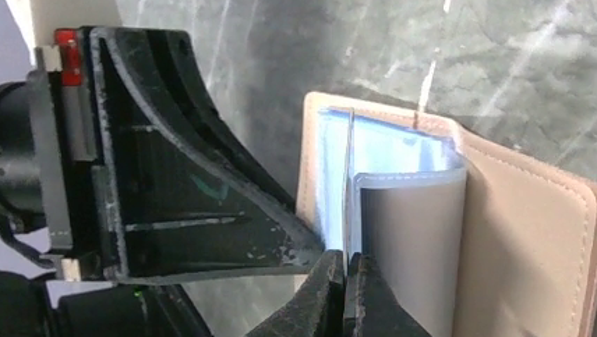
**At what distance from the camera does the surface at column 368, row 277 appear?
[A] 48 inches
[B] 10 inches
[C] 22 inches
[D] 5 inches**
D

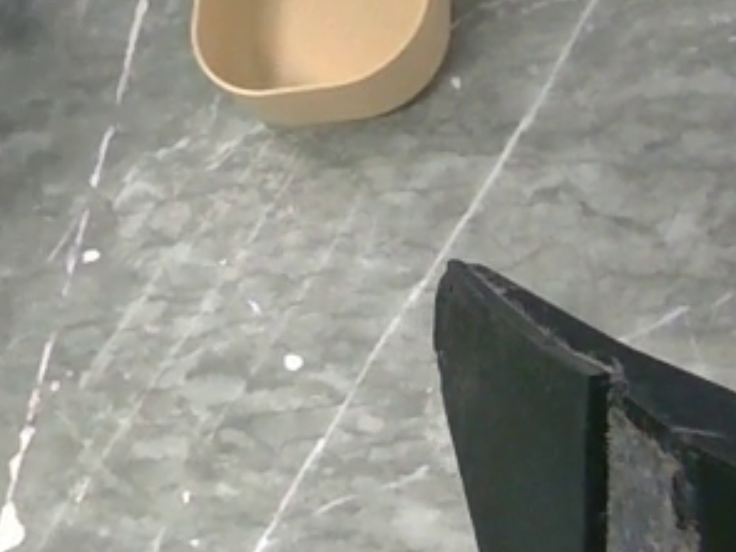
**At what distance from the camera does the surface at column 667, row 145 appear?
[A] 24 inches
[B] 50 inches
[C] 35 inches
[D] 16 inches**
D

